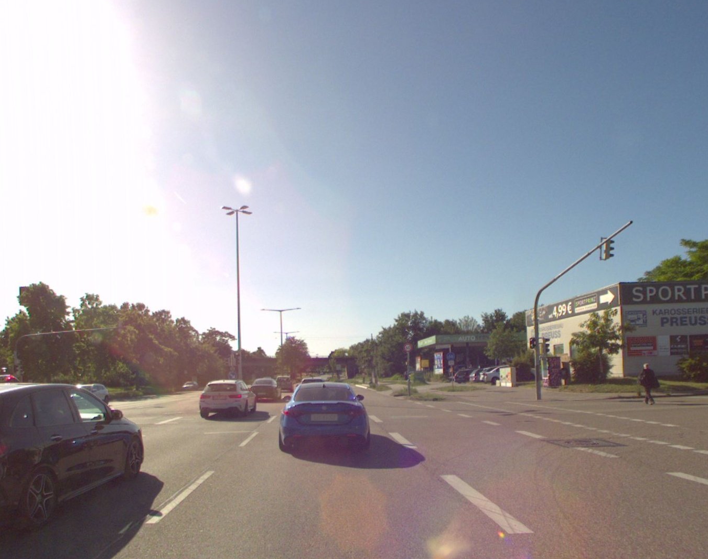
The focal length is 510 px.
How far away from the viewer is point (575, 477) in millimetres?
7160

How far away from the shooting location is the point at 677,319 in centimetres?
3395

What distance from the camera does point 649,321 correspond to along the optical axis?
111 ft

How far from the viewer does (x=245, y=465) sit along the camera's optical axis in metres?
8.23

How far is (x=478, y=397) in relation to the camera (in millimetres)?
29660

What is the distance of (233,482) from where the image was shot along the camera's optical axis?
6.86 metres

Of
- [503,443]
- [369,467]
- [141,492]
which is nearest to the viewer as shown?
[141,492]

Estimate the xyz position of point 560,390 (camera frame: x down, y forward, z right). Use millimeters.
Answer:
(6773, 31350, 12476)

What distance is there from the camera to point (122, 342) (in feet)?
191

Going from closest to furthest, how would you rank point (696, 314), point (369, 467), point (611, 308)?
1. point (369, 467)
2. point (611, 308)
3. point (696, 314)

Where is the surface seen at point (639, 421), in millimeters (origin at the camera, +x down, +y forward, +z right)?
(4031, 14547, 8008)

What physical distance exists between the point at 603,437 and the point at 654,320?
84.3 feet

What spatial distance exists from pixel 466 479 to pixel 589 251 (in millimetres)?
17516

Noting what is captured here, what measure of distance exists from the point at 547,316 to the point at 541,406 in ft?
81.2

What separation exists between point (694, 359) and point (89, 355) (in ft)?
187

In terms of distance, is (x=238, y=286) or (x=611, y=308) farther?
(x=238, y=286)

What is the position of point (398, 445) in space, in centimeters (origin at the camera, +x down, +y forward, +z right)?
(356, 1072, 93)

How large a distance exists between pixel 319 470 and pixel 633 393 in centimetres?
2500

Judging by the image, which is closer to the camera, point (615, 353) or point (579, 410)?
point (579, 410)

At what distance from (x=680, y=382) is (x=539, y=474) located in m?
27.9

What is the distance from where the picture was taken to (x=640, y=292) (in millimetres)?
34020

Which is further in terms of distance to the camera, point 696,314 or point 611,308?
point 696,314

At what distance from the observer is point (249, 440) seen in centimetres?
1162
